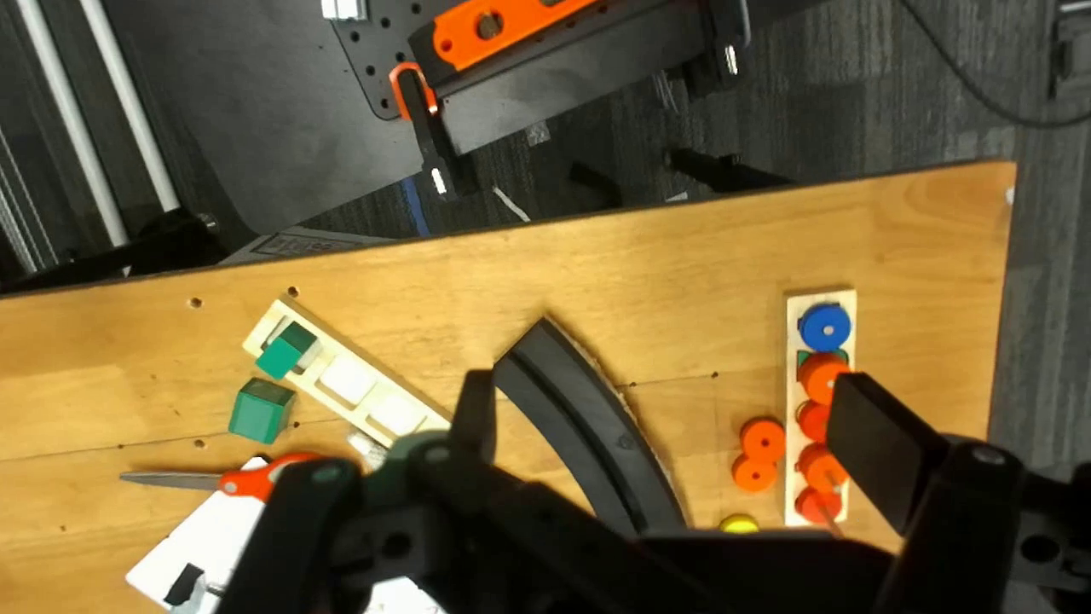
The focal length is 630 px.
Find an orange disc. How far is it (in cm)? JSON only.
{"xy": [763, 431], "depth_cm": 52.3}
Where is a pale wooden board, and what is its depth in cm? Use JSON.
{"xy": [842, 297], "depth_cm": 48.7}
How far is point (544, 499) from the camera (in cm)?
9.5
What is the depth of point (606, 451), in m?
0.505
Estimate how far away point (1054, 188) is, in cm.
127.4
